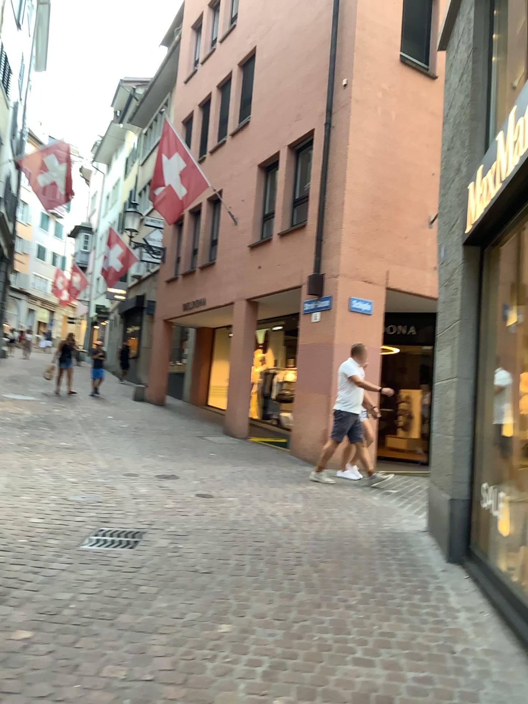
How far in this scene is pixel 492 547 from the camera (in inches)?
156

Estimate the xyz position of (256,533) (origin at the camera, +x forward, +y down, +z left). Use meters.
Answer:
(4.52, 1.46, 0.06)

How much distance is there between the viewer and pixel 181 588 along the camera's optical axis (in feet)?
11.0

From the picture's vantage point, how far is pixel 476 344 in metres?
4.43

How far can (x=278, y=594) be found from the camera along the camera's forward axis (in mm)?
3359

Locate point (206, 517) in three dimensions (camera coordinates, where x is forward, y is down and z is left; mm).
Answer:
(4871, 1434, 471)

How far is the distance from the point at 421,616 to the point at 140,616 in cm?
149

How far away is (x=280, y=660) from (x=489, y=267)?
321cm

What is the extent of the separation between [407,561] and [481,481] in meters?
0.81

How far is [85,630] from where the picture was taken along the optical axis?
2779 mm

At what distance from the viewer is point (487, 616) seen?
319 cm

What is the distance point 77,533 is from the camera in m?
4.22

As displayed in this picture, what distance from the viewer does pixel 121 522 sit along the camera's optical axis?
4.55 metres

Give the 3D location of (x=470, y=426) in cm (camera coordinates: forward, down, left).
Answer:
(442, 62, -156)

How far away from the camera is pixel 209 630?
2.85 meters
